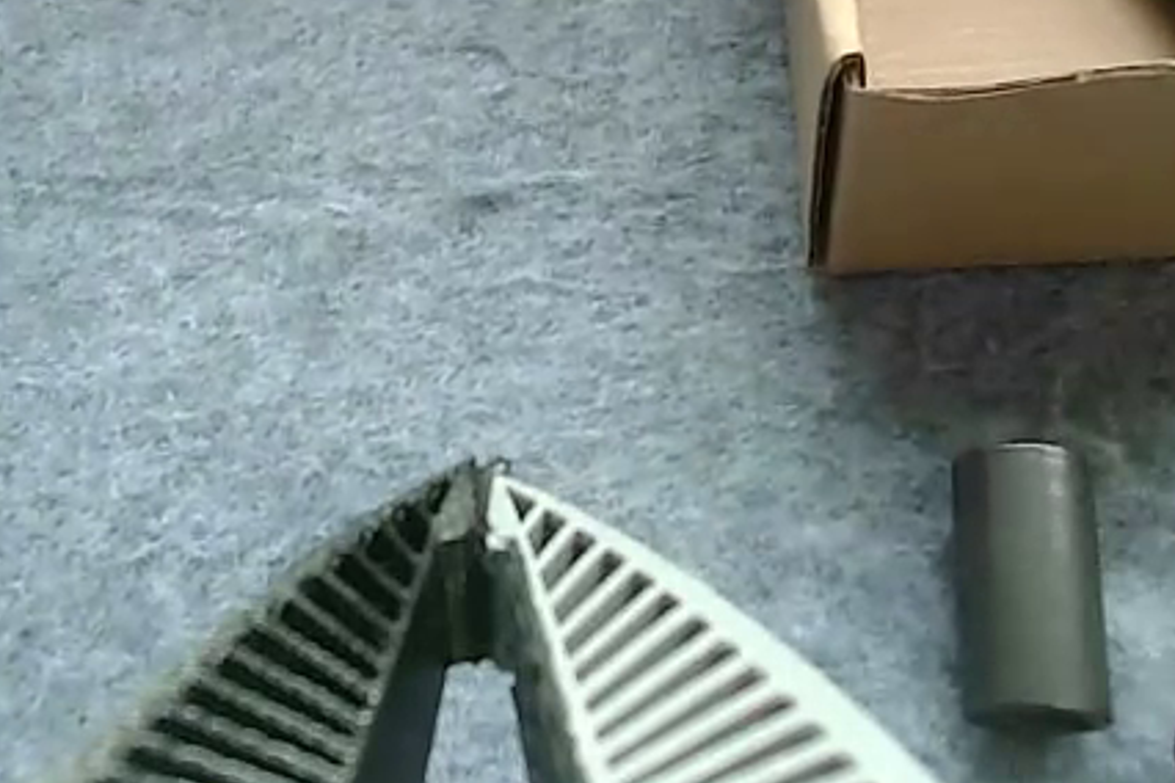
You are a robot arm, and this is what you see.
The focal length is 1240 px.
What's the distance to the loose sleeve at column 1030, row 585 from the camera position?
0.16 m.
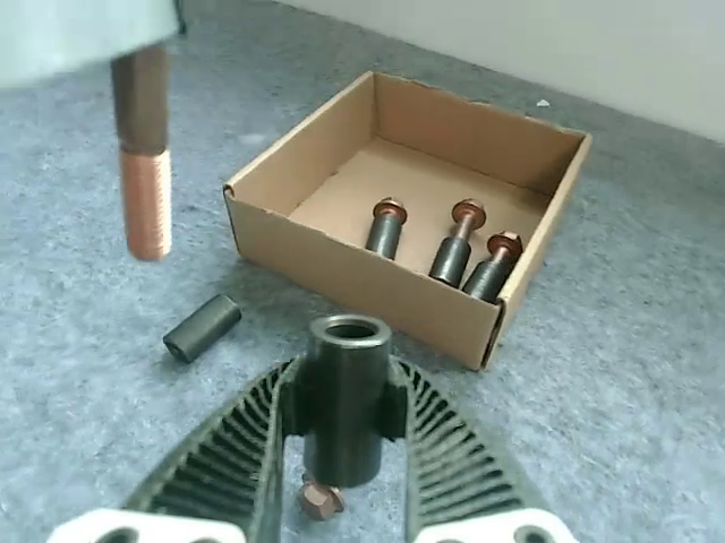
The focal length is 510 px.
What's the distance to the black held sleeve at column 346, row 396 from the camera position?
0.11 m.
